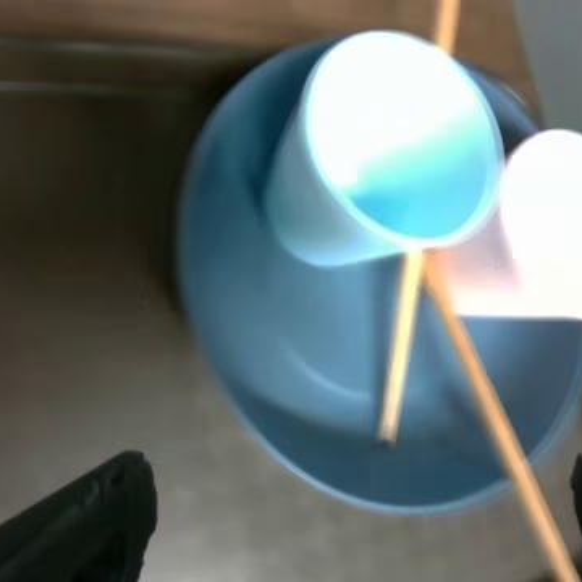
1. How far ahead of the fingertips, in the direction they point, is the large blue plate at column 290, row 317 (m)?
0.14 metres
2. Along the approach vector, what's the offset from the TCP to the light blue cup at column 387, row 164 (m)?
0.16 metres
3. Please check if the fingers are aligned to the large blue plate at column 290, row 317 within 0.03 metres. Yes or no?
no
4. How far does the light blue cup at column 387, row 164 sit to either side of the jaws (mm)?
right: 12 millimetres
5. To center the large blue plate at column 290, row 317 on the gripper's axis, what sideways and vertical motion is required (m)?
left: 0.03 metres, then down: 0.04 metres
